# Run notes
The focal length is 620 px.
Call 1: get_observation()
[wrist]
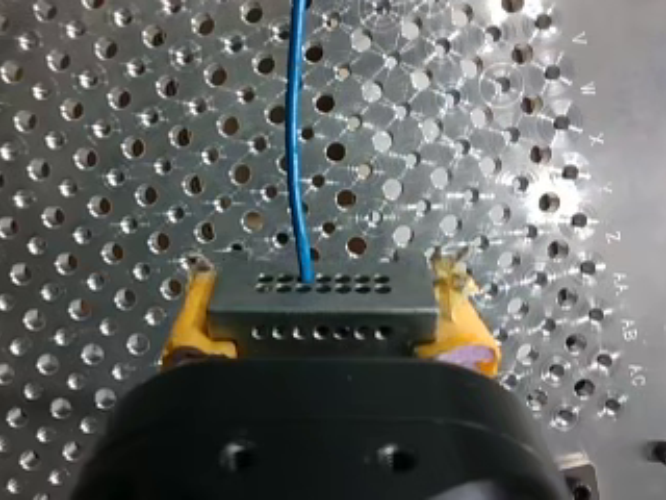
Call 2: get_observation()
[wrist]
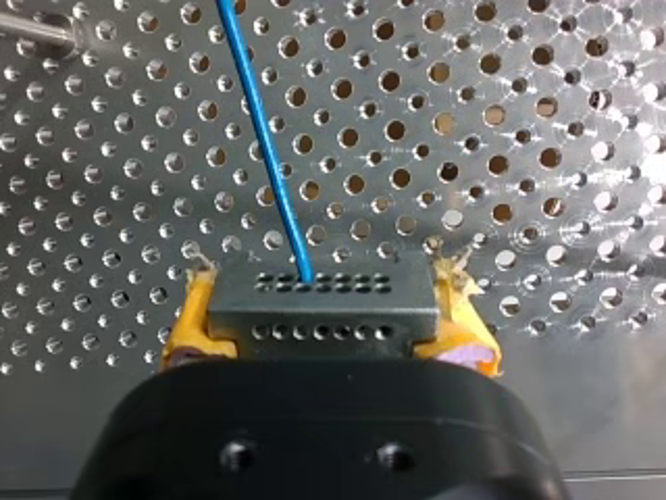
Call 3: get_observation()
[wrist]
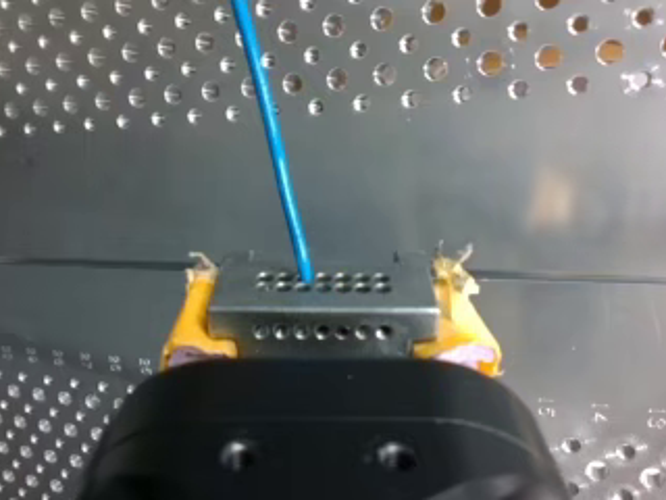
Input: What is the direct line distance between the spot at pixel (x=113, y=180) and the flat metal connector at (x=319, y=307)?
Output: About 223 mm
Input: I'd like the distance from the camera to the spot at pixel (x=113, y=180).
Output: About 307 mm
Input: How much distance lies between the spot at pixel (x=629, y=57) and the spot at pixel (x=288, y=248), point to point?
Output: About 152 mm
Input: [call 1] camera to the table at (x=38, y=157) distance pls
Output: About 254 mm
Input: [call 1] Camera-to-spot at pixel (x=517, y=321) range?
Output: About 263 mm
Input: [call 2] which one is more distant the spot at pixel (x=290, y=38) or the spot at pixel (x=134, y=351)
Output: The spot at pixel (x=134, y=351)
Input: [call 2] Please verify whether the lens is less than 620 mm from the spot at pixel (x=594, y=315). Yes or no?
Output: Yes
